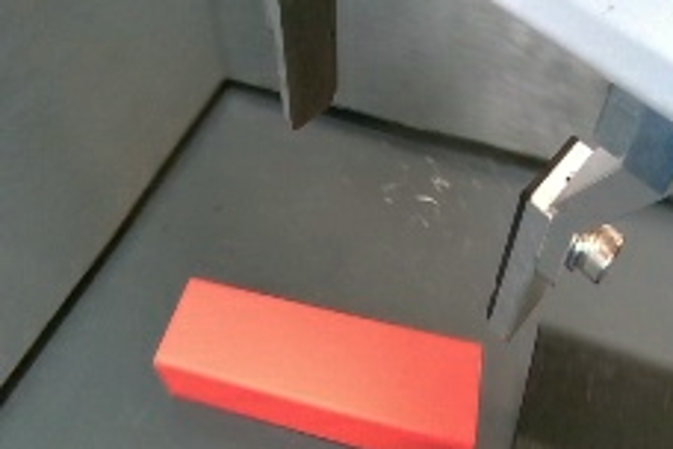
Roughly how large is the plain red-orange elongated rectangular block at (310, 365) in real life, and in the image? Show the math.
Real span ~ 14.9 cm
Edge pixels: (169, 327), (477, 412)
Apparent span = sqrt((477 - 169)**2 + (412 - 327)**2) = 320 px
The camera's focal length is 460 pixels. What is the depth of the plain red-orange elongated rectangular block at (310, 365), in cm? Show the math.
Depth = focal length * real span / apparent span = 460 * 14.9 / 320 = 21.4 cm
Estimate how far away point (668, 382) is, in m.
0.193
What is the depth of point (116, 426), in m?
0.230
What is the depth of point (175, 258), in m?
0.282
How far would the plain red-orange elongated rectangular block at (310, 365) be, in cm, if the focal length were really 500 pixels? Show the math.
Depth = focal length * real span / apparent span = 500 * 14.9 / 320 = 23.3 cm
